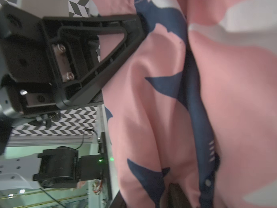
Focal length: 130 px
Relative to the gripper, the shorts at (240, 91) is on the right.
